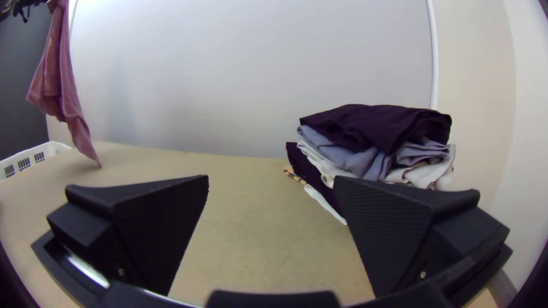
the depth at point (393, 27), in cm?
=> About 52.1 centimeters.
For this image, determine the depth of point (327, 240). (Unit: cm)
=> Around 24.3 centimeters.
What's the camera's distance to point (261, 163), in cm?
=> 53.1 centimeters, roughly.
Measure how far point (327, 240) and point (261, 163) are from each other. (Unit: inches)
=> I'd say 12.5 inches.
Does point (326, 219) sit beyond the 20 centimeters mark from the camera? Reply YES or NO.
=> YES
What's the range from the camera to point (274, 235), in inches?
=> About 10.1 inches from the camera.
